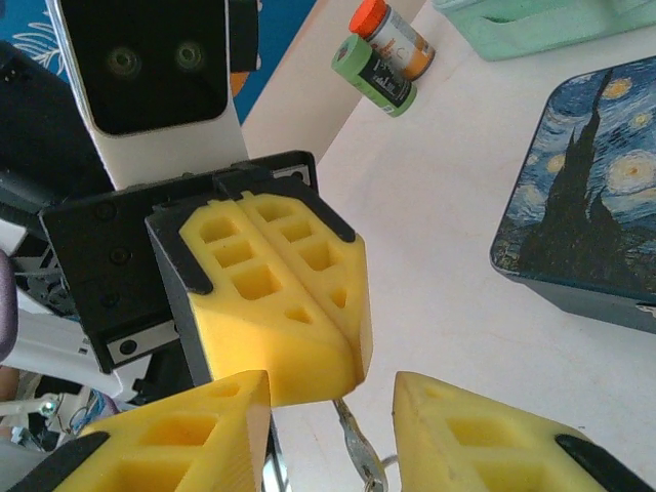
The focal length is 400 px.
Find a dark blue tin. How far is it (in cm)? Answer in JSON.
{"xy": [579, 196], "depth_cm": 20.6}
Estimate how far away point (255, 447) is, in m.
0.080
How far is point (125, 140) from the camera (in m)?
0.125
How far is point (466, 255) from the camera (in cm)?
34.5
